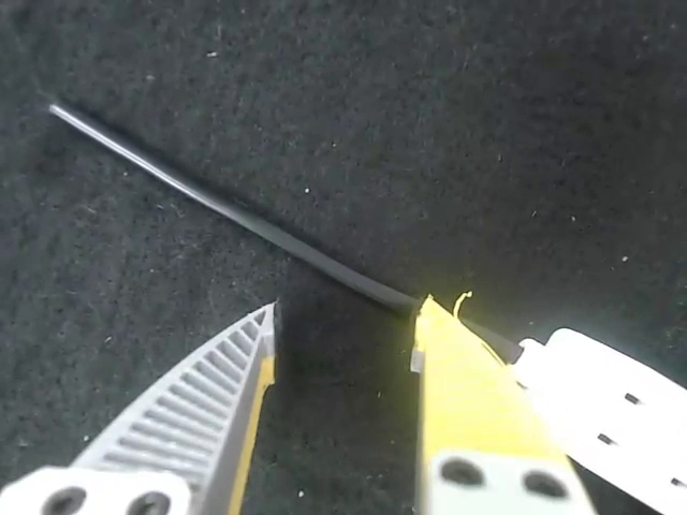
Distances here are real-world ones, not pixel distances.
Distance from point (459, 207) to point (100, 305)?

Roughly 10.0 centimeters in a straight line.

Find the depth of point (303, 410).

13.6 centimeters from the camera.

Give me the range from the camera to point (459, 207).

The camera is 13.0 centimeters from point (459, 207).

